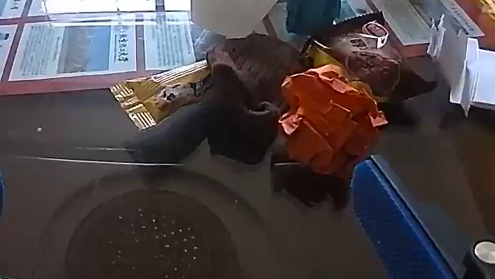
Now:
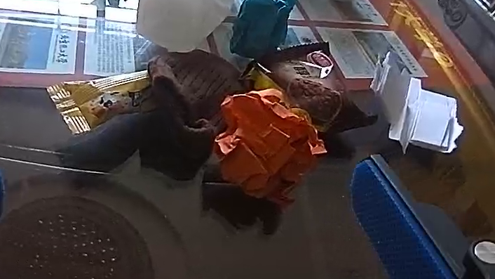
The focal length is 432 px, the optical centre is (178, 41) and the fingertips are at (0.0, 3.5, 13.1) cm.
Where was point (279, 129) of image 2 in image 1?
[340, 104]
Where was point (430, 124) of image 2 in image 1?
[489, 84]
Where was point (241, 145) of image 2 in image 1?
[304, 124]
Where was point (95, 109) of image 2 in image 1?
[159, 104]
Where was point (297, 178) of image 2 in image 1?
[362, 152]
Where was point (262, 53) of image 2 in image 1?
[319, 29]
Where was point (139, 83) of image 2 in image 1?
[199, 74]
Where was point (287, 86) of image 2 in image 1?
[345, 60]
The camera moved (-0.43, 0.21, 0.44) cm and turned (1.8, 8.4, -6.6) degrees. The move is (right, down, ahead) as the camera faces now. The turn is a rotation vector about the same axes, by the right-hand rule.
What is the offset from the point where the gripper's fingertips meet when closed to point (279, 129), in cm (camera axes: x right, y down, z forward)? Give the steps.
Match in image 1: (340, 104)
Lens distortion: too large to triangulate
Estimated depth ≈ 22.0 cm
Right of the camera ≈ 5.3 cm
Down from the camera ≈ 4.6 cm
From the fingertips = (right, down, depth) - fingertips = (5.3, 4.6, 22.0) - (0.0, 3.5, 13.1) = (5.3, 1.1, 8.9) cm
Between the fingers? no
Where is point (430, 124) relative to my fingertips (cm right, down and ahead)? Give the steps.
Match in image 1: (489, 84)
Lens distortion: too large to triangulate
Estimated depth ≈ 28.5 cm
Right of the camera ≈ 19.2 cm
Down from the camera ≈ 6.3 cm
From the fingertips = (right, down, depth) - fingertips = (19.2, 6.3, 28.5) - (0.0, 3.5, 13.1) = (19.2, 2.8, 15.4) cm
Between the fingers? no
